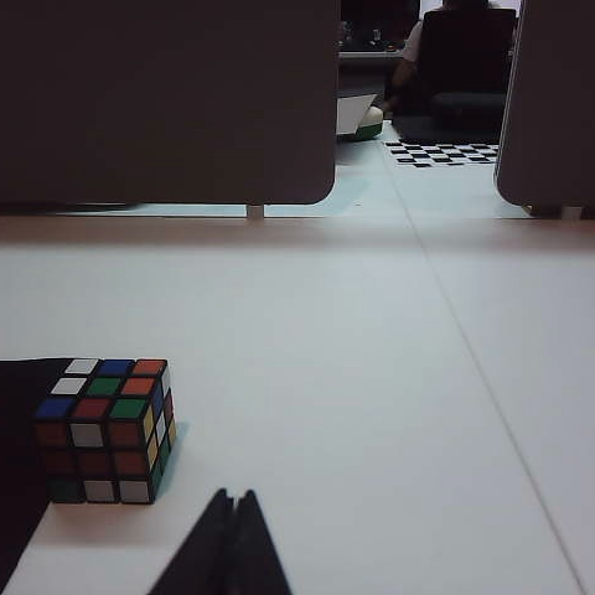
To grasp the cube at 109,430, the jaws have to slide left.
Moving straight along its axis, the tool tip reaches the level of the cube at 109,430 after 0.144 m.
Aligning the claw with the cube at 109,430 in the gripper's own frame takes 0.086 m left and 0.126 m down.
